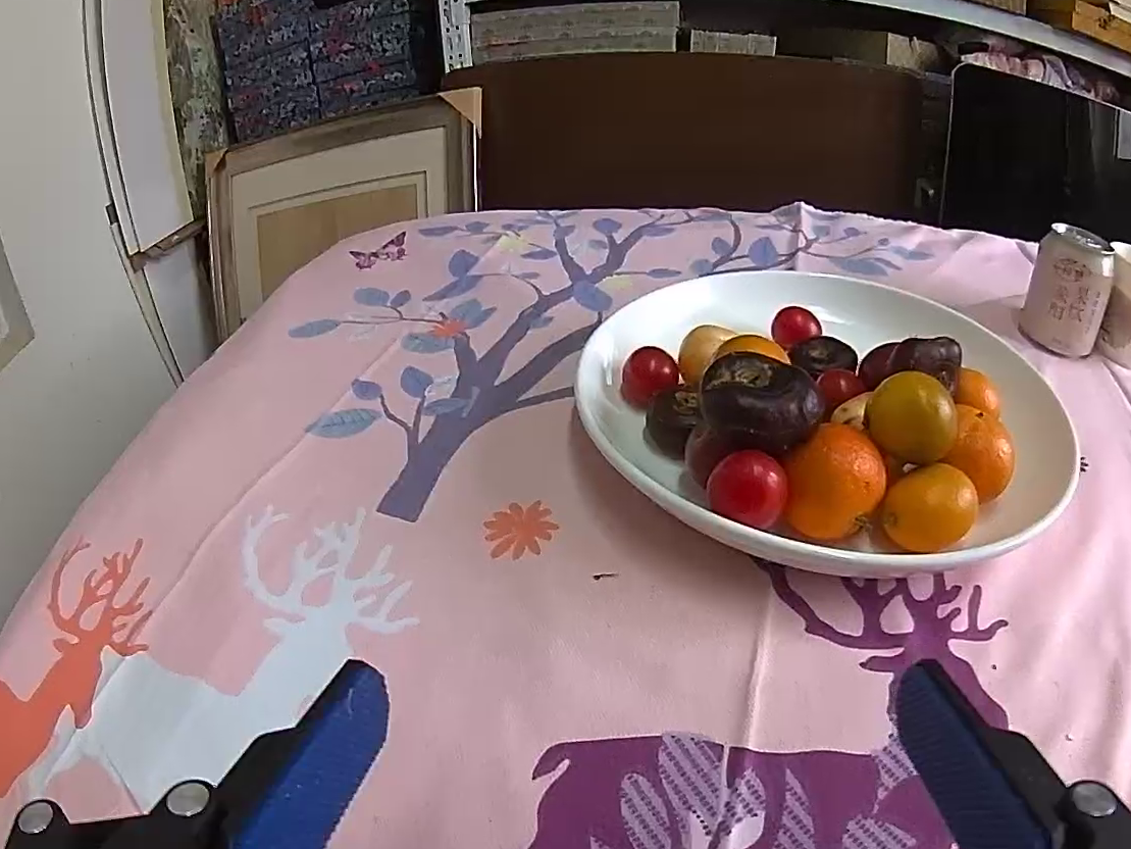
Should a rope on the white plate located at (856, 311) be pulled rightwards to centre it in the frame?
No.
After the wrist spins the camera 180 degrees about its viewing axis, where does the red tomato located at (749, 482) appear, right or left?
Left.
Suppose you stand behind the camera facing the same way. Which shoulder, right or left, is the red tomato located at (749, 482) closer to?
Right.
